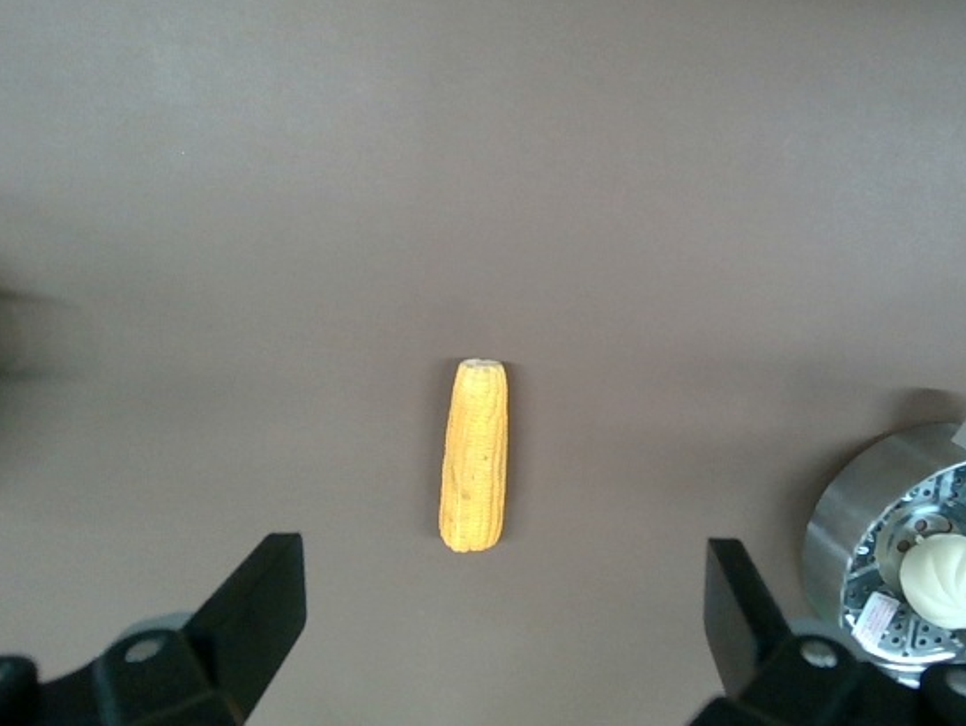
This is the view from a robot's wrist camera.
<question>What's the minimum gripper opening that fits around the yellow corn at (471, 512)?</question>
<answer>approx. 4.8 centimetres</answer>
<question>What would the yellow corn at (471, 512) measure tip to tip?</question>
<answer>approx. 15.3 centimetres</answer>
